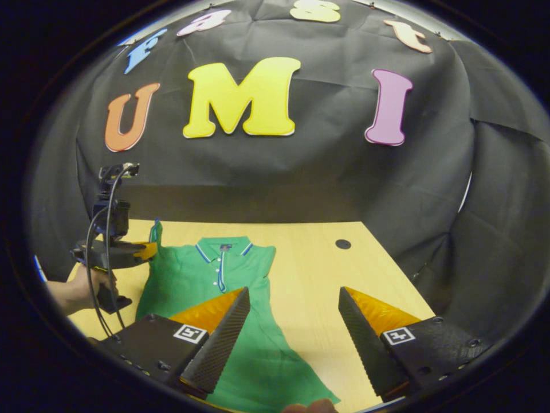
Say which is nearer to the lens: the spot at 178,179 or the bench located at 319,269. bench located at 319,269
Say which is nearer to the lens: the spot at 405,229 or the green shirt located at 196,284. green shirt located at 196,284
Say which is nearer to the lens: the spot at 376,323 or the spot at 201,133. spot at 376,323
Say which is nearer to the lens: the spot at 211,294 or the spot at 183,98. spot at 211,294
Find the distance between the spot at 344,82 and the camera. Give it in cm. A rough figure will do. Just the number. 40
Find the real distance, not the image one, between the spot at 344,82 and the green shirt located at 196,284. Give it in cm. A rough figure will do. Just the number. 74
